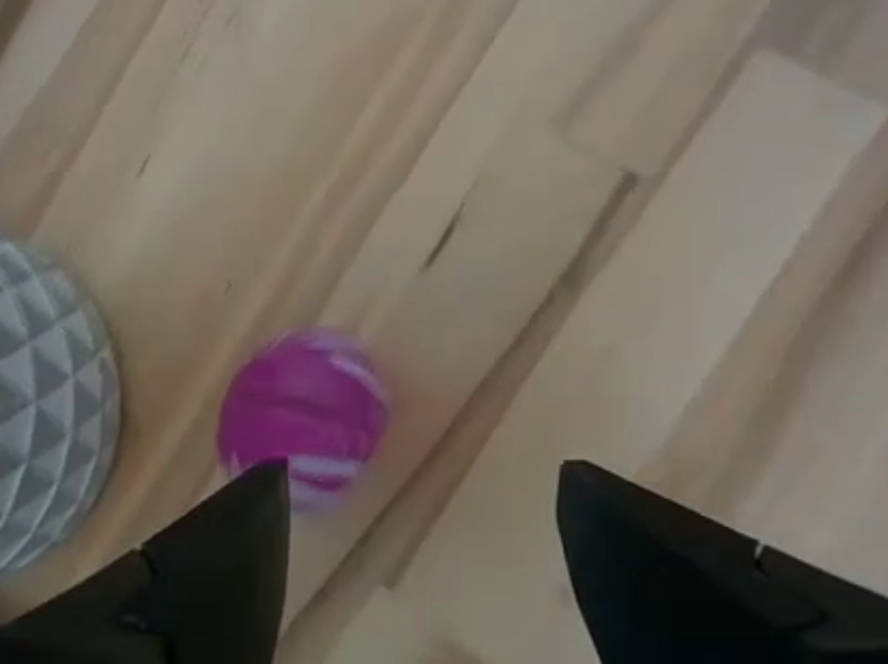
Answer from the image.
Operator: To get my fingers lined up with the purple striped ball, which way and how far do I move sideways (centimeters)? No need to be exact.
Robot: 3cm left
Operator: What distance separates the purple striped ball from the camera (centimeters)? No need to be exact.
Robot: 19cm
